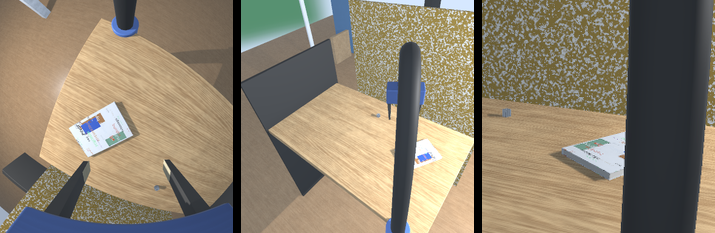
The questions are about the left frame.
### how far do the fingers have to go forward to get to the book at (101, 130)
Tell me briefly.
That'd be 27.1cm.

### Distance from the jaw tips to the gear at (157, 188) along the approach axis? Tell me briefly.
Close to 28.1cm.

### vertical offset of the gear at (157, 188) from the tool axis in the tool frame? Tell me briefly.
Should be 29.2cm down.

### The gear at (157, 188) — left of the gripper or not? Reply YES or NO.
NO

### How far to the side of the end effector does the book at (101, 130) lie? Tell me briefly.
Should be 8.2cm to the left.

